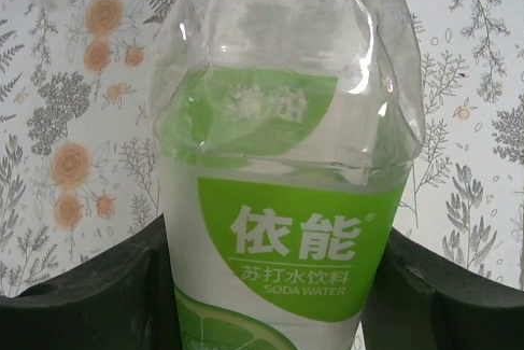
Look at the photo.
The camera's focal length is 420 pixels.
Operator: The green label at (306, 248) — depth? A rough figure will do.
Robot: Maybe 90 millimetres.
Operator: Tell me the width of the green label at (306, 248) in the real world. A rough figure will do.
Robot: About 38 millimetres.
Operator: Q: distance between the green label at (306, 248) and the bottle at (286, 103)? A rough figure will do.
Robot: Roughly 31 millimetres.
